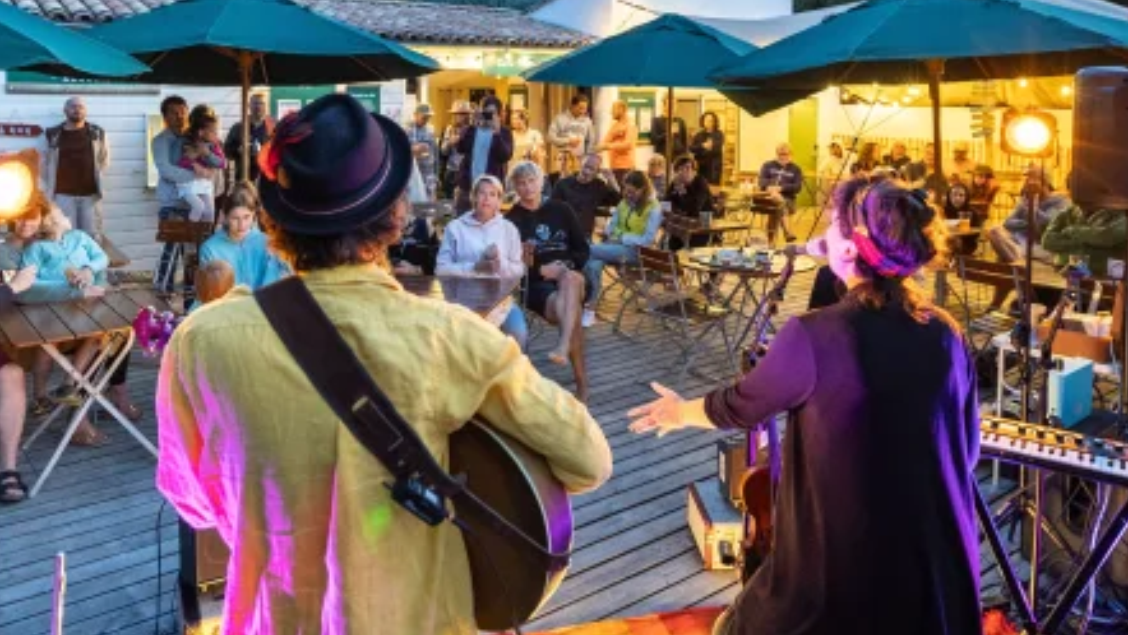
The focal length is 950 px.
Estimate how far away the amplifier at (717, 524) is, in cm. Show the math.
Edges: (702, 479), (732, 570)
True size ≈ 40.4 cm
Apparent size = √((732 - 702)² + (570 - 479)²) = 96 px
Depth = focal length · true size / apparent size = 950 · 40.4 / 96 = 399.8 cm
